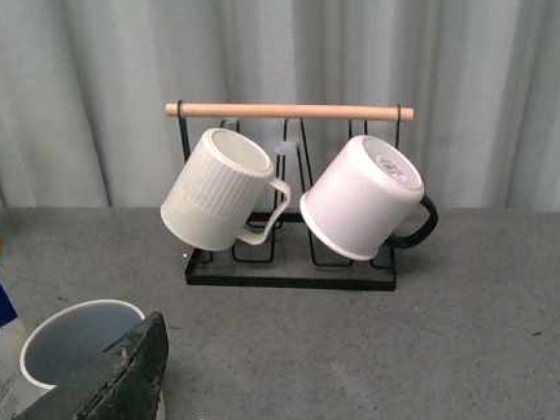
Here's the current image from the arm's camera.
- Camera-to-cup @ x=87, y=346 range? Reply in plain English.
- The range from the camera to the cup @ x=87, y=346 is 393 mm.
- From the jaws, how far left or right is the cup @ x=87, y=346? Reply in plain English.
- The side offset from the fingertips to the cup @ x=87, y=346 works out to 193 mm to the left.
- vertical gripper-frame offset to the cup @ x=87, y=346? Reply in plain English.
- In the eye-in-hand camera, the up/down gap between the gripper's aim and the cup @ x=87, y=346 is 218 mm down.
